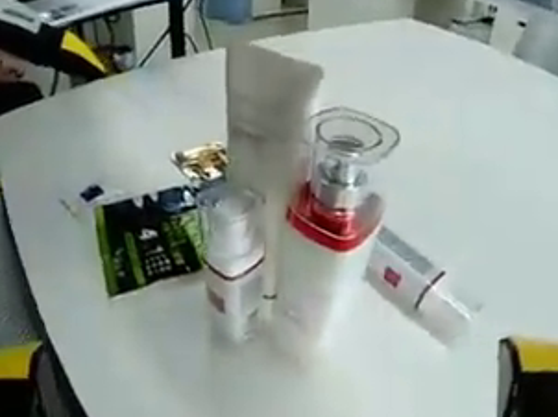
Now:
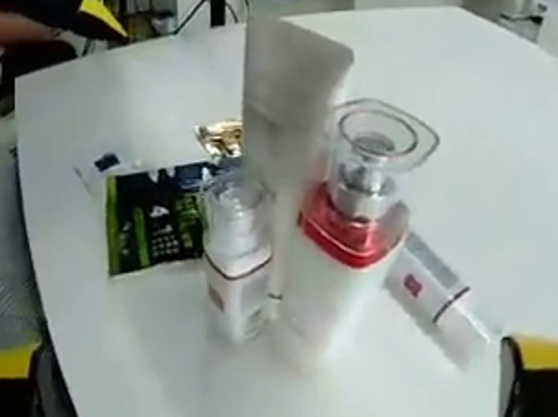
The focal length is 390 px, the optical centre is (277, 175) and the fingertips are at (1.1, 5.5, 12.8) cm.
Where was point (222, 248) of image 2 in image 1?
[220, 252]
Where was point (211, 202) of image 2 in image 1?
[207, 212]
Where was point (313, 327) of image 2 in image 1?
[307, 316]
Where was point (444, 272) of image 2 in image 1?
[419, 260]
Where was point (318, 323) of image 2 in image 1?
[312, 312]
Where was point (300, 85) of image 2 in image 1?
[278, 101]
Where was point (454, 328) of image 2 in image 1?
[435, 311]
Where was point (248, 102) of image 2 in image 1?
[232, 121]
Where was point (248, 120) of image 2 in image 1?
[233, 138]
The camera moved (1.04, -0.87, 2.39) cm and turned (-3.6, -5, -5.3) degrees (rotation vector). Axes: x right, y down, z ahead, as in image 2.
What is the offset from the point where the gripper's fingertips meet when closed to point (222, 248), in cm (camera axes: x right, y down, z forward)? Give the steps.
Match in image 1: (220, 252)
Lens distortion: small
With the camera's turn undone = (220, 252) rotated by (3.6, 5, 5.3) degrees = (249, 222)
Shift in x = 249 - 222 = 27 px
Pixels from centre = 249 - 277 = -28 px
Depth = (focal length * move right - pixels from centre * move ahead) / shift = (390 * 1.04 - (-28) * 2.39) / 27 = (405.6 - (-66.92)) / 27 = 472.52 / 27 = 17.5 cm
Right of the camera = (x - centre x) * depth / focal length = (222 - 277) * 17.5 / 390 = -2.5 cm
Down from the camera = (y - centre y) * depth / focal length = (248 - 175) * 17.5 / 390 = 3.3 cm
From the fingertips = (right, down, depth) - fingertips = (-2.5, 3.3, 17.5) - (1.1, 5.5, 12.8) = (-3.6, -2.2, 4.7) cm
If I closed now, would that point be between the fingertips? no
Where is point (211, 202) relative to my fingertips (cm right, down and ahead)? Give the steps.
Match in image 1: (207, 212)
Lens distortion: small
With the camera's turn undone = (207, 212) rotated by (3.6, 5, 5.3) degrees = (240, 182)
Shift in x = 240 - 211 = 29 px
Pixels from centre = 240 - 277 = -37 px
Depth = (focal length * move right - pixels from centre * move ahead) / shift = (390 * 1.04 - (-37) * 2.39) / 29 = (405.6 - (-88.43)) / 29 = 494.03 / 29 = 17.0 cm
Right of the camera = (x - centre x) * depth / focal length = (211 - 277) * 17.0 / 390 = -2.9 cm
Down from the camera = (y - centre y) * depth / focal length = (202 - 175) * 17.0 / 390 = 1.2 cm
From the fingertips = (right, down, depth) - fingertips = (-2.9, 1.2, 17.0) - (1.1, 5.5, 12.8) = (-4.0, -4.3, 4.2) cm
If I closed now, would that point be between the fingertips? no
